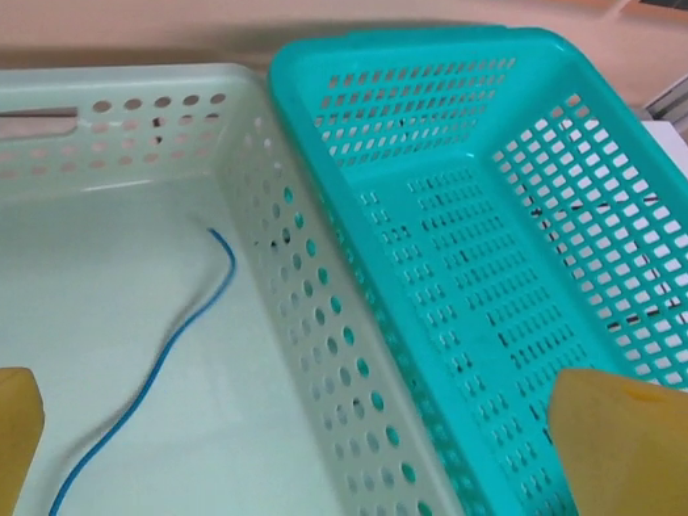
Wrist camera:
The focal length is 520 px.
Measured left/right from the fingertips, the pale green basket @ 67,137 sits 109 millimeters left.
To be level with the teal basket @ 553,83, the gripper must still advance 307 millimeters.
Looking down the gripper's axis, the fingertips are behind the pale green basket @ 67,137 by 170 millimeters.
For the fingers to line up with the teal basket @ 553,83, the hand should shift 190 millimeters right.
